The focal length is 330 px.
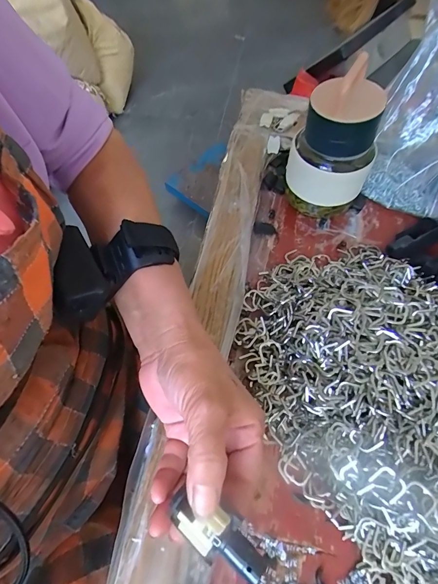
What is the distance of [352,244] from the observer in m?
0.34

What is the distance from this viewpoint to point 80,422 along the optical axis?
282 millimetres

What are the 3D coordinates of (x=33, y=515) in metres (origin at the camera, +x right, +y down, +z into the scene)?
(-0.140, 0.170, 0.254)

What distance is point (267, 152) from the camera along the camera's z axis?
0.40m

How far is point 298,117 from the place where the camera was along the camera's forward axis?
1.360ft

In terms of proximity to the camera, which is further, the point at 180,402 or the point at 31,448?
the point at 31,448

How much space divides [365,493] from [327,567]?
0.05 m

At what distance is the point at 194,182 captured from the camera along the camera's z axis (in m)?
1.31

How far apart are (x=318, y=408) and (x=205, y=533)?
0.12 meters

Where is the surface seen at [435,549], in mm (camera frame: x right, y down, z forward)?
(133, 158, 206)

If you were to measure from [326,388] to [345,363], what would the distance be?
0.073 ft

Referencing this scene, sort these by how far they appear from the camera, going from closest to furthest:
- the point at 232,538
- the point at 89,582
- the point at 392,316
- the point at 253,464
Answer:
the point at 232,538 < the point at 253,464 < the point at 392,316 < the point at 89,582

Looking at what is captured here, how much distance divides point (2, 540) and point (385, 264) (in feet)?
1.19

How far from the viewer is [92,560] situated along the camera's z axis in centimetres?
29.5

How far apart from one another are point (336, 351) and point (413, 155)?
10.81 inches

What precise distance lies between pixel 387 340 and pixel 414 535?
121 mm

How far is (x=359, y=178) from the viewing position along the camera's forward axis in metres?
0.31

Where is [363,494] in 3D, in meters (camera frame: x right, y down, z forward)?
(0.094, 0.132, 0.219)

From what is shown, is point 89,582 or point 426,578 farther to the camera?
point 89,582

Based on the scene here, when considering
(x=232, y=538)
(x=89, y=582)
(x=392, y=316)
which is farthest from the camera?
(x=89, y=582)

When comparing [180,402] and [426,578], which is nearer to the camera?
[180,402]

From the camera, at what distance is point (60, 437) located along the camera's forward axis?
10.33 inches

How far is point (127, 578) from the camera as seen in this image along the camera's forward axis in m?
0.20
